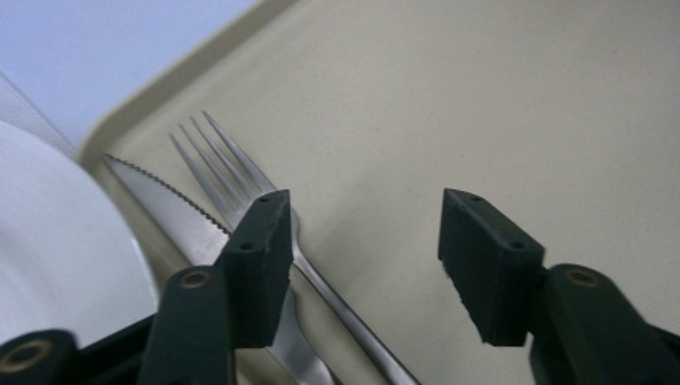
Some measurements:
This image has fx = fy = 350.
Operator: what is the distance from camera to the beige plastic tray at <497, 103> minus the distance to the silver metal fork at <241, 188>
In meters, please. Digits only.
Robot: 0.026
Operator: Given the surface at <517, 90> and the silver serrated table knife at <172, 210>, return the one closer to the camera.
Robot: silver serrated table knife at <172, 210>
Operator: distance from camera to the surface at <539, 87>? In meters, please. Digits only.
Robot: 0.178
